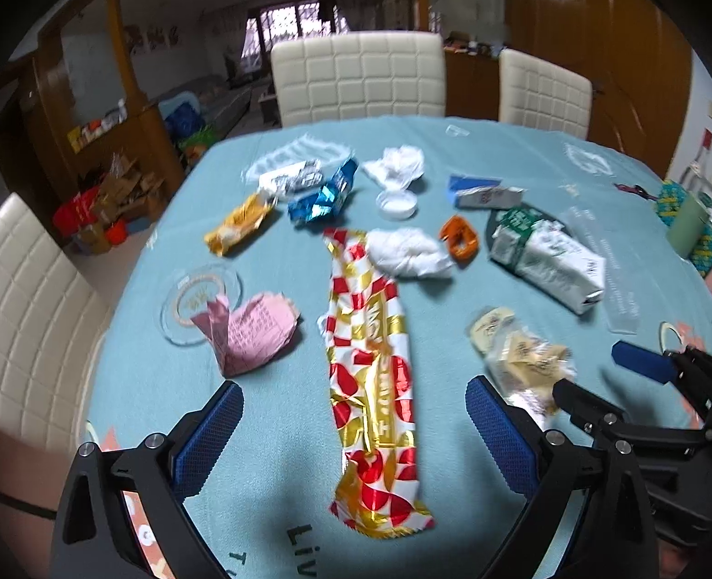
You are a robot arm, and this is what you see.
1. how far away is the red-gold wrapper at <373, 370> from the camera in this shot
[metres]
It's 0.155 metres away.
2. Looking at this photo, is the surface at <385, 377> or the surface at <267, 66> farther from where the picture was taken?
That's the surface at <267, 66>.
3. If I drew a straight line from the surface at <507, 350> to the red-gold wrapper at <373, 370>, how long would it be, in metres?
Approximately 0.081 metres.
